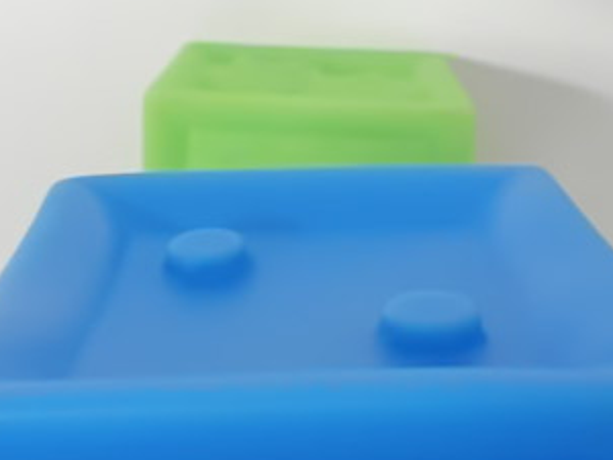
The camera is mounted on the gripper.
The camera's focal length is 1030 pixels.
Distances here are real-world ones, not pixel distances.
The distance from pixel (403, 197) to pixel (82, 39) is 12.5 cm.
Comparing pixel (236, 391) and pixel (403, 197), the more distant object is pixel (403, 197).
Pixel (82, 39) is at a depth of 21.2 cm.
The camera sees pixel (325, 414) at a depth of 6.9 cm.
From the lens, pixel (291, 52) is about 20.8 cm away.
